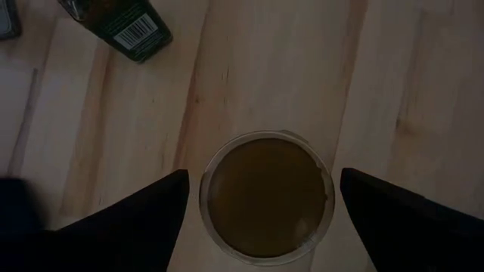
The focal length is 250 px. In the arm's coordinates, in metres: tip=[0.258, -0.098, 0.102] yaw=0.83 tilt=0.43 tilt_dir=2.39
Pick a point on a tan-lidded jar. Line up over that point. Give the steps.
Tan-lidded jar: pixel (266, 195)
Where the gripper would land: (266, 181)
Offset right in the picture ≈ -0.001 m
Offset up in the picture ≈ -0.005 m
Picture right, in the arm's axes = (cos(yaw), sin(yaw)) = (cos(0.83), sin(0.83)) = (0.675, 0.738)
Picture up, in the arm's axes = (-sin(yaw), cos(yaw)) = (-0.738, 0.675)
Move = offset right · picture right + offset up · picture up = -0.001 · (0.675, 0.738) + (-0.005) · (-0.738, 0.675) = (0.003, -0.004) m
Goal = tip + move = (0.258, -0.098) + (0.003, -0.004) = (0.261, -0.102) m
Distance to move = √(0.003² + (-0.004)²) = 0.005 m
Lined up before moving (within 0.02 m)? 0.005 < 0.02, so yes
